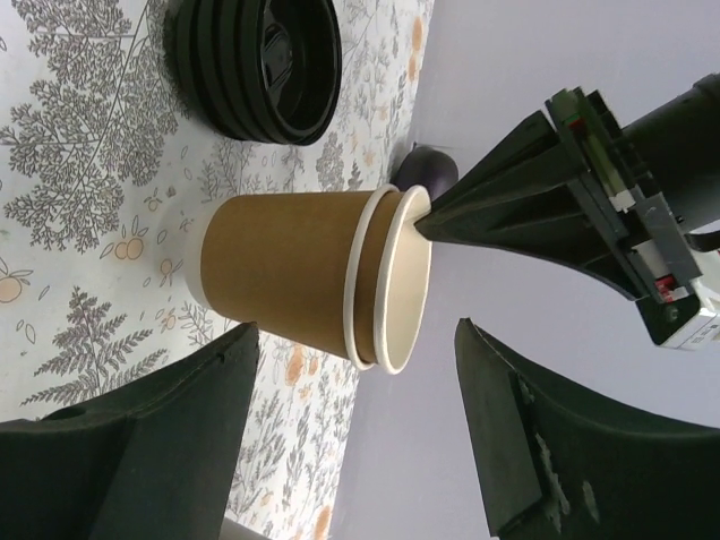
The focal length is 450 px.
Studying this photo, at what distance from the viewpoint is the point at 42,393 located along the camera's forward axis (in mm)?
195

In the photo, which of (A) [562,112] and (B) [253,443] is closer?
(A) [562,112]

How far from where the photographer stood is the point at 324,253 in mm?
186

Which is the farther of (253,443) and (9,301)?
(253,443)

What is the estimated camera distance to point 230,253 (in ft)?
0.68

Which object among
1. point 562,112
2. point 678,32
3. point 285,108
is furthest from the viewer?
point 678,32

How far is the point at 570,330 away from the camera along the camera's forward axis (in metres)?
0.52

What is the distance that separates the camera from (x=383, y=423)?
22.98 inches

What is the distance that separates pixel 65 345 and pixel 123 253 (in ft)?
0.17

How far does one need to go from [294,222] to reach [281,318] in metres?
0.04

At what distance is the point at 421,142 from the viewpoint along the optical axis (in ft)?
1.96

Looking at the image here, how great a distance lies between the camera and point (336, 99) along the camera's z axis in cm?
27.2

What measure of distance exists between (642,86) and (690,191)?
417mm

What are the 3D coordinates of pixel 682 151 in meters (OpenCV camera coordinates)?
(0.132, -0.049, 0.180)

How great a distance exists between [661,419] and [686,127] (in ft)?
0.53

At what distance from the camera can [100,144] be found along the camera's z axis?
200 mm

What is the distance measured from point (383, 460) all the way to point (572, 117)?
50.2cm

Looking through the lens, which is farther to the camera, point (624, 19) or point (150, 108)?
point (624, 19)

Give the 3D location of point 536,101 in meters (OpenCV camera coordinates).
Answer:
(0.219, -0.209, 0.550)

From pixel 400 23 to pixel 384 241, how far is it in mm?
411

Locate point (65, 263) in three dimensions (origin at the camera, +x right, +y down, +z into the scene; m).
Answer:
(-0.130, -0.003, 0.195)

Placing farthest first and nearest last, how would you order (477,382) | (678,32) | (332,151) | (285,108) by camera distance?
(678,32) → (332,151) → (285,108) → (477,382)

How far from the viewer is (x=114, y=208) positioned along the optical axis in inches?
8.37
